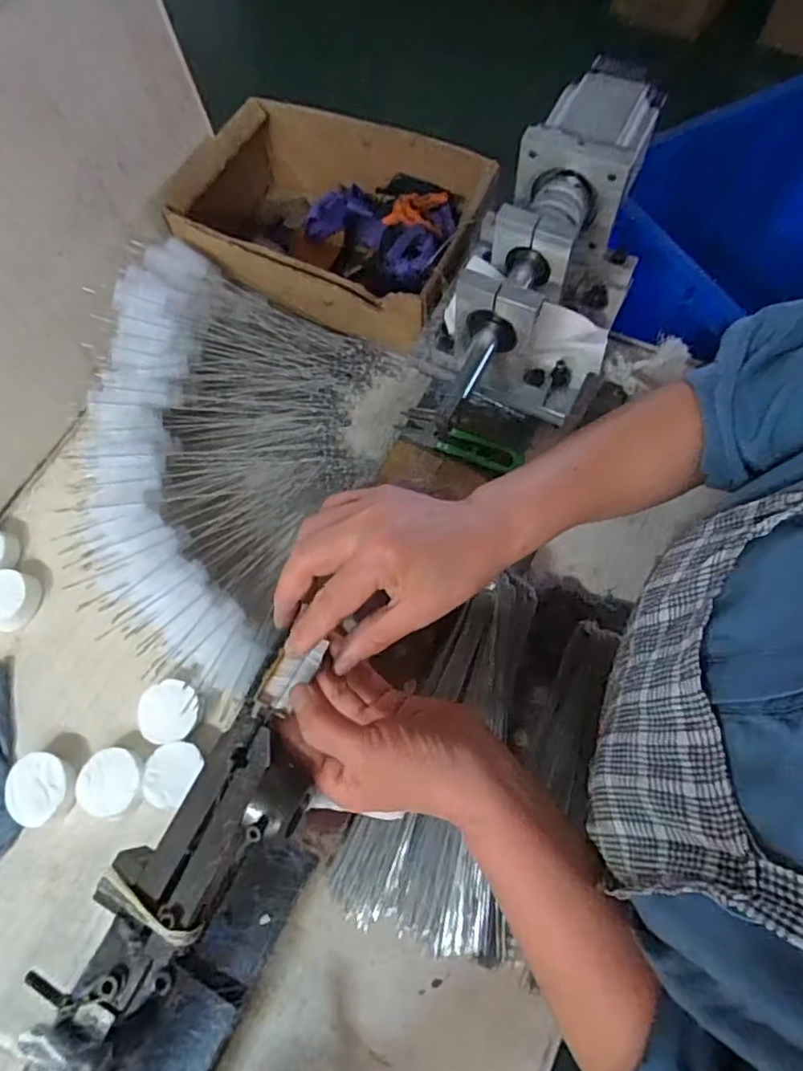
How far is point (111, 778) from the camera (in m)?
0.457
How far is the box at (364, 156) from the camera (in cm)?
62.2
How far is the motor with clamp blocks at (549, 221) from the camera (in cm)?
49.8
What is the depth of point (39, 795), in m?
0.453
